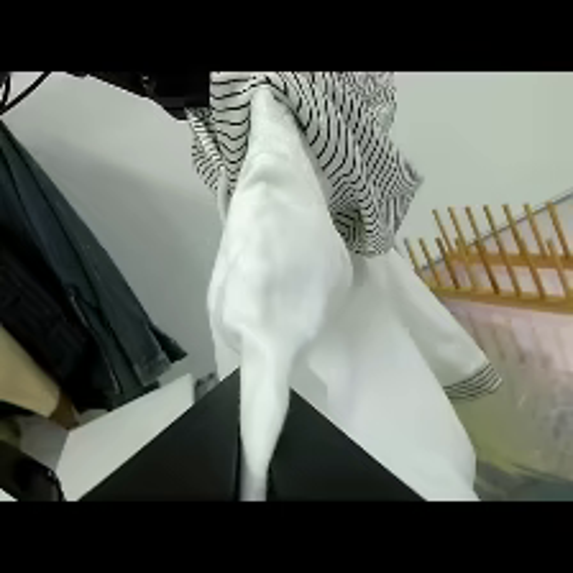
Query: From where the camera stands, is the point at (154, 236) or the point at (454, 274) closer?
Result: That would be the point at (454, 274).
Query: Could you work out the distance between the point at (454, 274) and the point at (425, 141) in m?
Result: About 0.3 meters apart.
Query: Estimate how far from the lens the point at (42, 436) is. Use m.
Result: Looks like 1.3 meters.
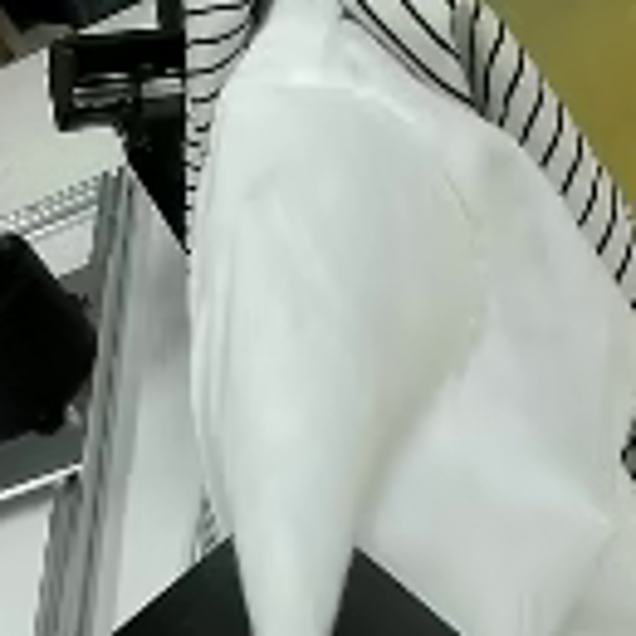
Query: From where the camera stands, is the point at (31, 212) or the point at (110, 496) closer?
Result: That would be the point at (110, 496).
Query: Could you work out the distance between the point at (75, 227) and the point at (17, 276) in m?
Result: About 0.2 meters apart.
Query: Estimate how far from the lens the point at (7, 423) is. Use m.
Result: Looks like 0.6 meters.
